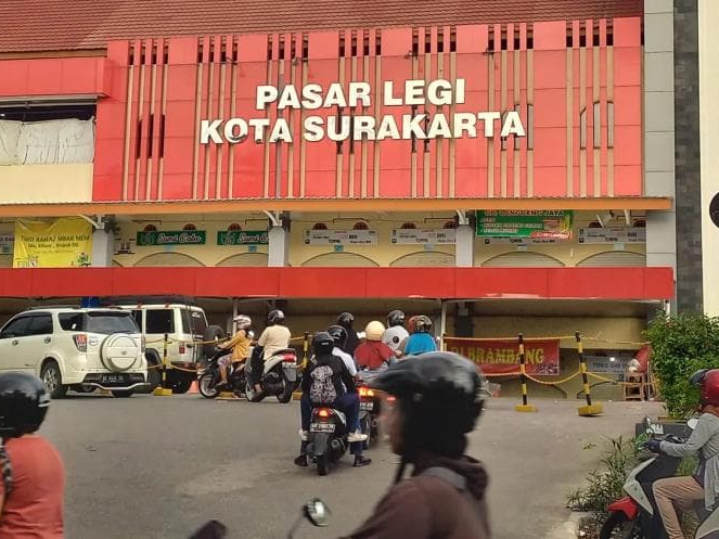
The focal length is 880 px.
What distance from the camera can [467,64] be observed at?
25.1 m

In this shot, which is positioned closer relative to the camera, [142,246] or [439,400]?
[439,400]

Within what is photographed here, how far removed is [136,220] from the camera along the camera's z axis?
27.5 meters

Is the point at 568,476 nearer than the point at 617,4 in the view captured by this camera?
Yes

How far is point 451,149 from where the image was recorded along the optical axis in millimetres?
25015

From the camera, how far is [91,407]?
1452 cm

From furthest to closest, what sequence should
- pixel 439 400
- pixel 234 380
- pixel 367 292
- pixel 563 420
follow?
pixel 367 292, pixel 234 380, pixel 563 420, pixel 439 400

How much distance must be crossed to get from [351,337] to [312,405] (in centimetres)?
472

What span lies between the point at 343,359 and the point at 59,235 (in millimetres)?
19953

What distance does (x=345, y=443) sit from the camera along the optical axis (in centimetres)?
1001

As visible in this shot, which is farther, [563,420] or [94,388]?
[94,388]

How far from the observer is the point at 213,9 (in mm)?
28946

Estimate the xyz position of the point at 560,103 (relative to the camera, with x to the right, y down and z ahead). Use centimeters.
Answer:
(554, -458, 2458)

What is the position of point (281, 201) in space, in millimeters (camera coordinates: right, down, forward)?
(-2208, -1931, 24950)

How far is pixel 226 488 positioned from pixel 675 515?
15.3 ft

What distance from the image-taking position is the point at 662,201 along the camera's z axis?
2326 cm

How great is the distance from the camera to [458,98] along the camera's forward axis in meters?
25.0

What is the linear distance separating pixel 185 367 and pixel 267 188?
7.97 meters

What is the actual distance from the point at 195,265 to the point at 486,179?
913cm

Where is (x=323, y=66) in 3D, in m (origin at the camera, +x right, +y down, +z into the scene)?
(-1.05, -5.92, 25.79)

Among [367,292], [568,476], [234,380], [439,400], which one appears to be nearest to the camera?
[439,400]

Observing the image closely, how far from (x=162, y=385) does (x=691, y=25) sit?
16.6 metres

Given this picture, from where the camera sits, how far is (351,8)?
28097 mm
